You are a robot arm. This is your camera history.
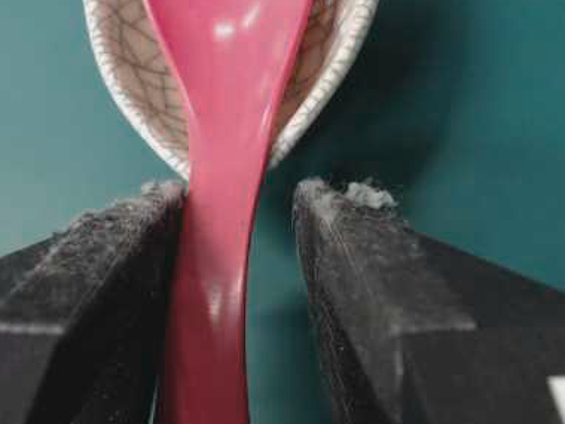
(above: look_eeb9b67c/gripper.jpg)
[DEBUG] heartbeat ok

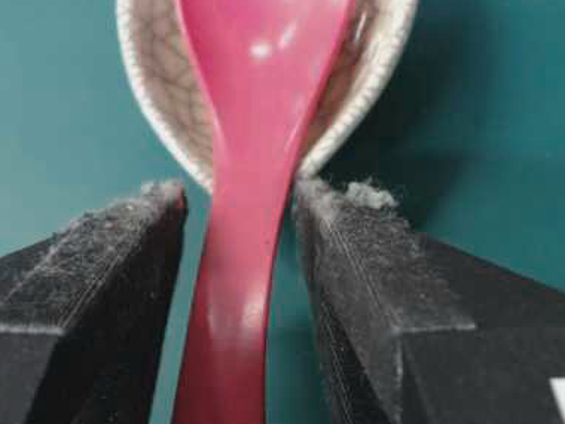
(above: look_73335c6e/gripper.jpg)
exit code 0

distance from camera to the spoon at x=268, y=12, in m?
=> Maybe 0.191m.
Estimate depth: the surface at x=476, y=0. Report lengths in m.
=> Its depth is about 0.219m.
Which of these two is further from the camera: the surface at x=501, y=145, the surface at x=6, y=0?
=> The surface at x=6, y=0 is the farther one.
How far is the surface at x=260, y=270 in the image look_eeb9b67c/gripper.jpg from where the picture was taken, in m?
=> I'd say 0.196m.
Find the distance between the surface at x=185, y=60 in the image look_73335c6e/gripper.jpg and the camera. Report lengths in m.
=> 0.196m, roughly.
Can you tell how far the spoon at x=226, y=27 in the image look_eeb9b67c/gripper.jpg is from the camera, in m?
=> About 0.186m from the camera.
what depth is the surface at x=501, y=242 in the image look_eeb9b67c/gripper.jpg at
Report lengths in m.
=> 0.187m.
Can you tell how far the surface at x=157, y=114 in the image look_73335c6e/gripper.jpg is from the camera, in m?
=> I'd estimate 0.183m.
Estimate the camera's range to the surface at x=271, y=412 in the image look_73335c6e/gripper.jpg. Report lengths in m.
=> 0.186m or so.
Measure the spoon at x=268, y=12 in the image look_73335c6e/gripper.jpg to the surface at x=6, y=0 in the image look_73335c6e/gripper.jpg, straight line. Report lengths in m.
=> Best guess: 0.082m.
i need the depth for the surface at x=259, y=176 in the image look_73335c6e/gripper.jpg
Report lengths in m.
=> The depth is 0.175m.
